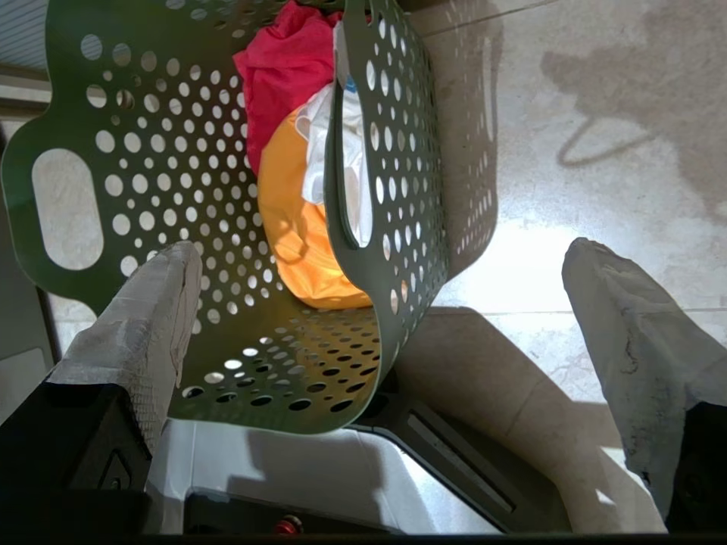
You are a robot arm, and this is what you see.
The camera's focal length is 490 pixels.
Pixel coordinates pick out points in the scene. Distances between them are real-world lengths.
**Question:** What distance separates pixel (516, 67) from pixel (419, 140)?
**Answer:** Best guess: 186mm.

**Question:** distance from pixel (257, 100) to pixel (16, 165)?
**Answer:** My estimate is 276mm.

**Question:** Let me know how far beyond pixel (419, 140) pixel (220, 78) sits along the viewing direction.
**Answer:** By about 111mm.

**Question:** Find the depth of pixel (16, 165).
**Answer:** Pixel (16, 165) sits about 363mm away.

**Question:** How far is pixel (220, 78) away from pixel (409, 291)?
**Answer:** ~345mm

